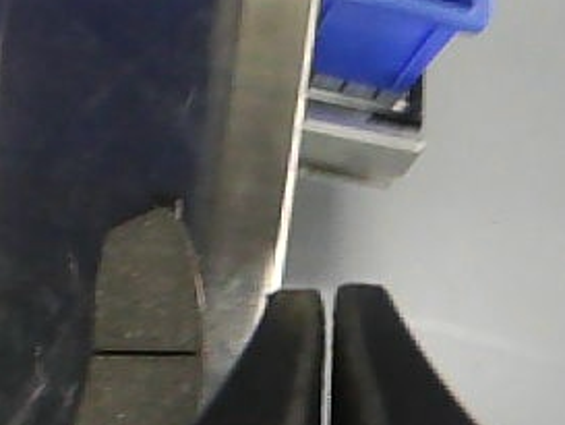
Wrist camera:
[INFO] more remote of the spot at pixel [170, 32] and the spot at pixel [352, 260]: spot at pixel [352, 260]
[INFO] the spot at pixel [454, 216] z-depth (m): 1.227
[INFO] the spot at pixel [193, 166]-the spot at pixel [381, 90] closer to camera: spot at pixel [193, 166]
[INFO] distance camera to the spot at pixel [154, 341] (m): 0.331
[INFO] the spot at pixel [489, 75] depth value (m): 1.315
[INFO] the spot at pixel [454, 216] / the spot at pixel [352, 260] distance (m): 0.138
